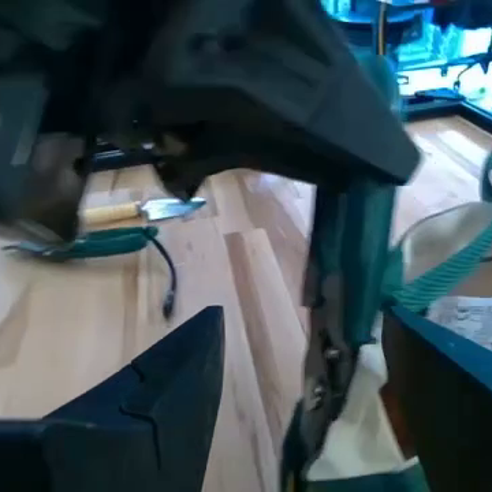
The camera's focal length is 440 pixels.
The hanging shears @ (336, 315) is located 3.3 cm from the end effector's fingertips.
